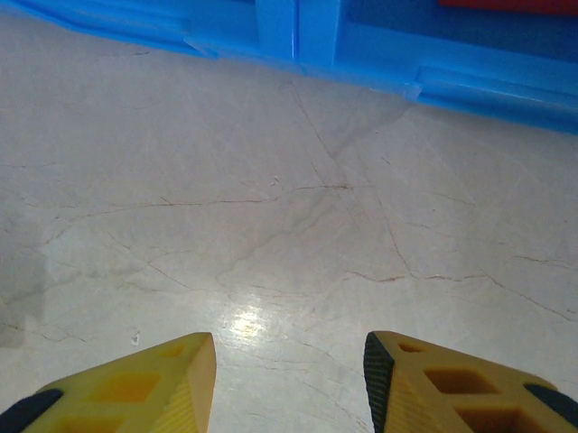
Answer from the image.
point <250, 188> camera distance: 18.8 centimeters
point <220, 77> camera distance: 17.9 centimeters
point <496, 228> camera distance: 17.0 centimeters
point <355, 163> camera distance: 17.6 centimeters
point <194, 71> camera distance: 18.1 centimeters
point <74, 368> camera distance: 23.6 centimeters
